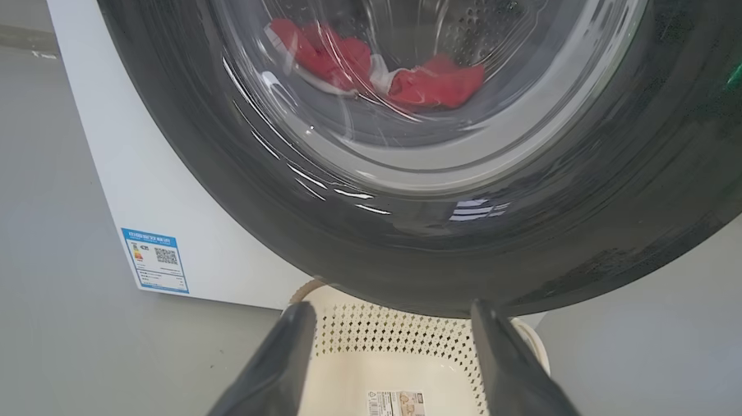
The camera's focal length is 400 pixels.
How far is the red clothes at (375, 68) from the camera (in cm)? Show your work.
Real span: about 19.1 cm
Opposite edges: (286, 47), (473, 92)
Apparent span = sqrt((473 - 286)^2 + (92 - 47)^2) = 192 px
Depth = focal length * real span / apparent span = 400 * 19.1 / 192 = 39.8 cm
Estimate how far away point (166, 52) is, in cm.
31.7
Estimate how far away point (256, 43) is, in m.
0.363
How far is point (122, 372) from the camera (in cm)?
49.8
